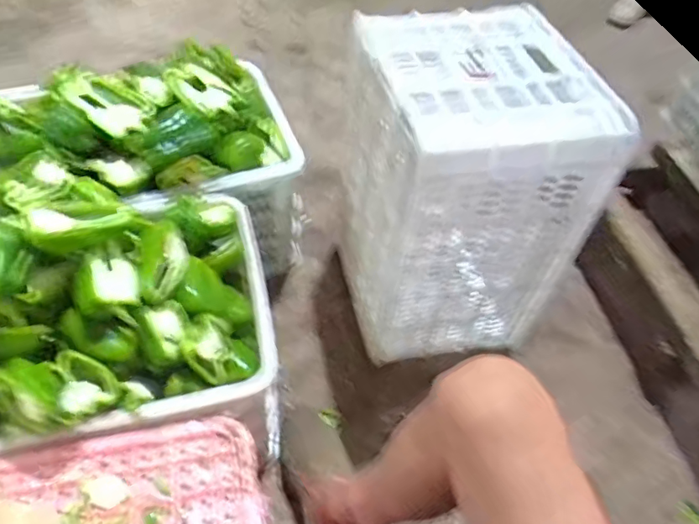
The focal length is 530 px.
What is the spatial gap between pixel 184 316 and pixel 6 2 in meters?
1.534

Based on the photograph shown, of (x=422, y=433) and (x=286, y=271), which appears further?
(x=286, y=271)

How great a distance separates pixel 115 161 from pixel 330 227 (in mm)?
465

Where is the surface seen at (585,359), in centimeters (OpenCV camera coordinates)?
(47.5, 19.7, 108.2)

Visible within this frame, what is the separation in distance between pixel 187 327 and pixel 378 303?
1.154 feet

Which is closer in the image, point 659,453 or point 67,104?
point 67,104

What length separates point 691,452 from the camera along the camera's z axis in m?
0.961

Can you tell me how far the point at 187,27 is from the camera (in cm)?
161.1

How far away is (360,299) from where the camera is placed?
3.305 ft

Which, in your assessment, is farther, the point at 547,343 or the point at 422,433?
the point at 547,343

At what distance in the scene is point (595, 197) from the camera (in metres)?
0.754

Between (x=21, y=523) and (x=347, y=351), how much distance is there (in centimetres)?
63.7

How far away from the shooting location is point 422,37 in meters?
0.779

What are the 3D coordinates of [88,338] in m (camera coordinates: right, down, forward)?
(-0.301, 0.089, 0.611)

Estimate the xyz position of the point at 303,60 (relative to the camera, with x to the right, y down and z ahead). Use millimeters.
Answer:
(-138, -602, 1597)

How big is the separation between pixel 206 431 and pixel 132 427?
3.41 inches

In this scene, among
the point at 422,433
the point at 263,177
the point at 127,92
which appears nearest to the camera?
the point at 422,433

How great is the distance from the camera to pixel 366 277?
97.0 cm

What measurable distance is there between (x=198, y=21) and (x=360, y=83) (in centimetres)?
105.2

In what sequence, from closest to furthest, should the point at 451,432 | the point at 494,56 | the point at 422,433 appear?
1. the point at 451,432
2. the point at 422,433
3. the point at 494,56

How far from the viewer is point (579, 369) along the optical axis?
1.069m

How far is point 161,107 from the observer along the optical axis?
2.953 feet

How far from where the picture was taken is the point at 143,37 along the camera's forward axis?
155.6 centimetres
